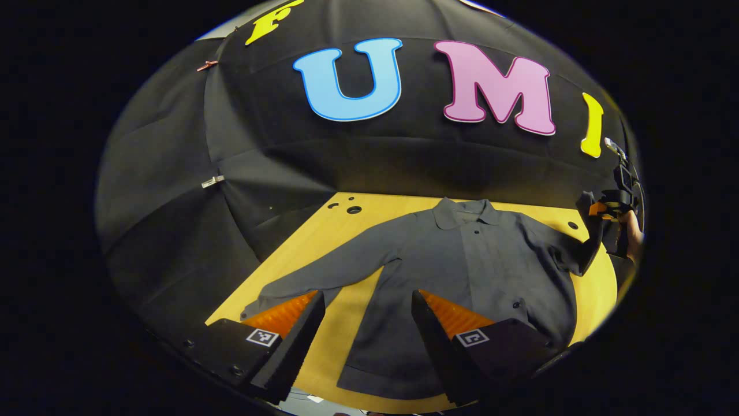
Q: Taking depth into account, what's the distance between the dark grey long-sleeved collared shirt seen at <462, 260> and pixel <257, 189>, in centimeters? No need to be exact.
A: Estimated: 80 centimeters.
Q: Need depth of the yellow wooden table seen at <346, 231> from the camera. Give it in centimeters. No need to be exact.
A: Roughly 55 centimeters.
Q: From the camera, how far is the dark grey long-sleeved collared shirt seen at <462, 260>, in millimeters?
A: It's roughly 369 millimeters from the lens.
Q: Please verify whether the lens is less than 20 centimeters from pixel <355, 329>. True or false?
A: False
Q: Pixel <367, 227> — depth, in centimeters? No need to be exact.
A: That's 56 centimeters.
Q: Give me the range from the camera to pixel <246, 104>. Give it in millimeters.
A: Looks like 509 millimeters.
